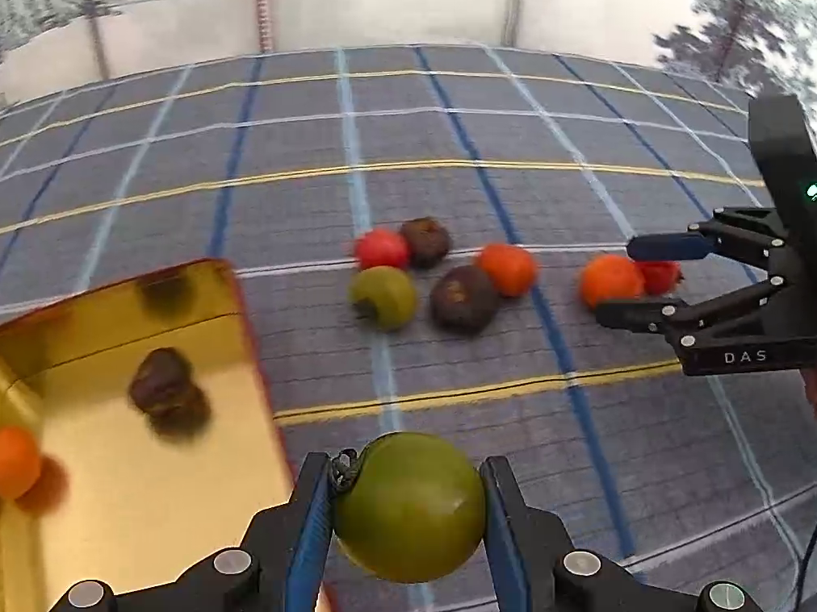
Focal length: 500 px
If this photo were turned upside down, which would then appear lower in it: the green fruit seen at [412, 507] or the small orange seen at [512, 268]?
The small orange
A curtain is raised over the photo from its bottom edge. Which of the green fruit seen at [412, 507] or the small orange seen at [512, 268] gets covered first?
The green fruit
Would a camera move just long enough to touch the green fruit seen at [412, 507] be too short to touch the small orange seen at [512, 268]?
Yes
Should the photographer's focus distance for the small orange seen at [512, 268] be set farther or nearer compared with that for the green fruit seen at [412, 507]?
Farther
